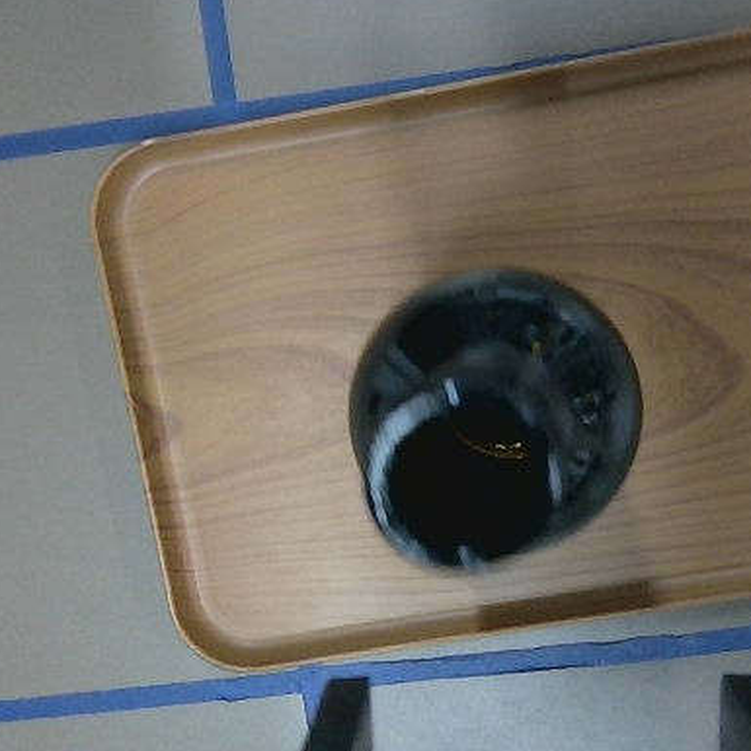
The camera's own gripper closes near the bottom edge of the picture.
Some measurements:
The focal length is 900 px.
Where do I need to move, side to side and up and down, to be pointing at the wooden tray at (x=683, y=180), in m?
Right: 0.072 meters, then up: 0.123 meters
